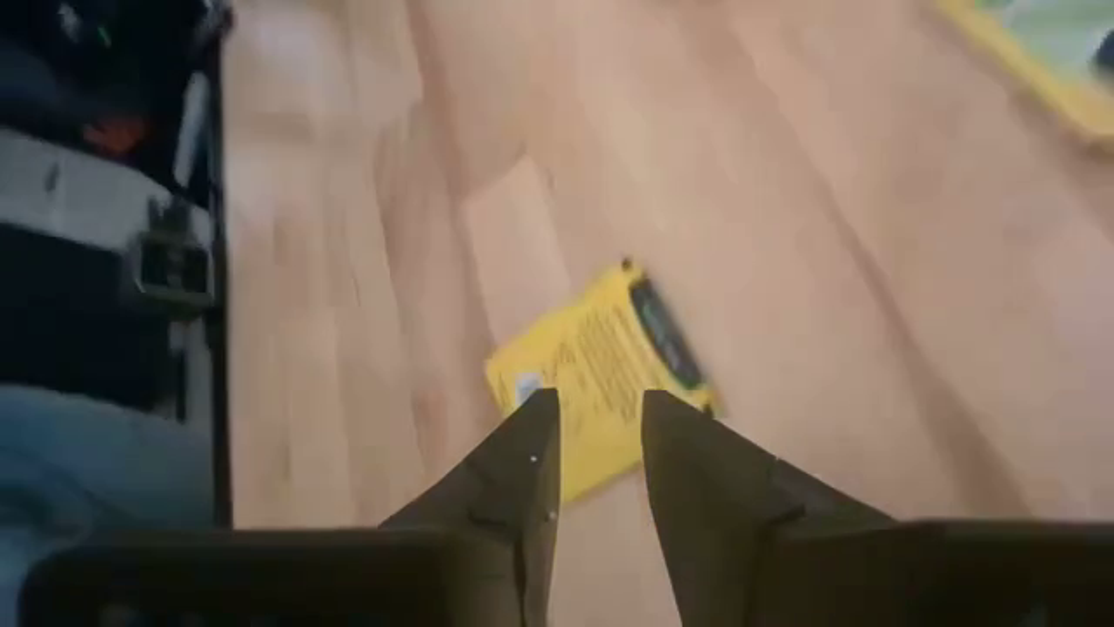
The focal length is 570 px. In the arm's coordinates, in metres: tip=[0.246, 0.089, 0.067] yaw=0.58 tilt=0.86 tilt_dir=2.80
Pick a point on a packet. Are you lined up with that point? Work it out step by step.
Packet: at (594, 377)
Where the gripper would land, going straight down: (737, 441)
Gap right in the image ≈ -0.048 m
Gap up in the image ≈ 0.024 m
Image right, in the arm's axes = (cos(yaw), sin(yaw)) = (cos(0.58), sin(0.58)) = (0.836, 0.548)
Image up, in the arm's axes = (-sin(yaw), cos(yaw)) = (-0.548, 0.836)
Move = gap right × image right + gap up × image up = -0.048 × (0.836, 0.548) + 0.024 × (-0.548, 0.836) = (-0.053, -0.006) m
Target = tip + move = (0.246, 0.089) + (-0.053, -0.006) = (0.193, 0.083) m
Length of the move = √((-0.053)² + (-0.006)²) = 0.053 m
Lined up (within 0.02 m)? 0.053 ≥ 0.02, so no
